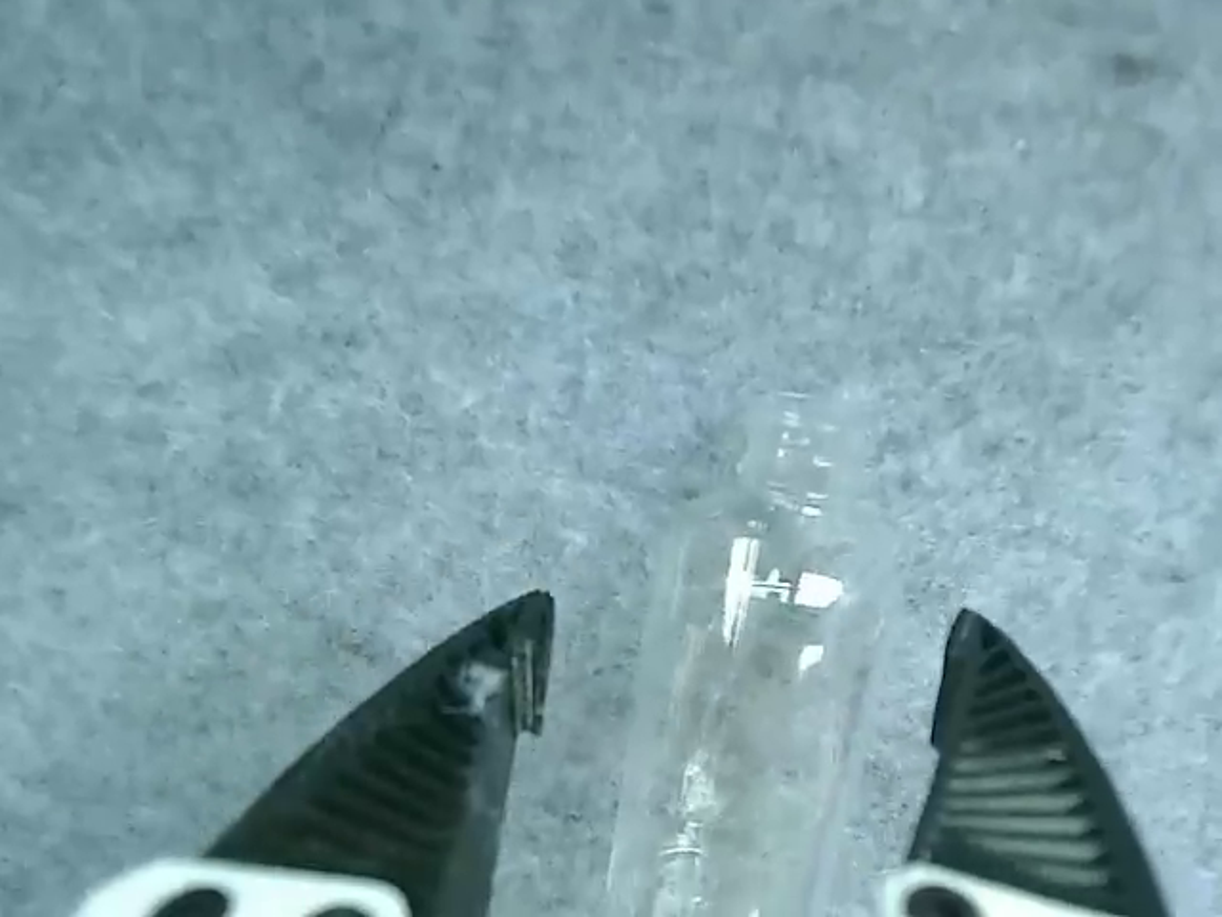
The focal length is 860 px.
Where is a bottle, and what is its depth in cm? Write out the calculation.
Position in the image: (766, 619)
Opposite edges: (643, 646), (868, 678)
Size in pixels = sqrt((868 - 643)**2 + (678 - 646)**2) = 227 px
Real size ~ 4.6 cm
Distance = focal length * real size / size in pixels = 860 * 4.6 / 227 = 17.4 cm
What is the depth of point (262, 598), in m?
0.168
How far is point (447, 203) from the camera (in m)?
0.145
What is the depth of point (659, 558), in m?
0.166
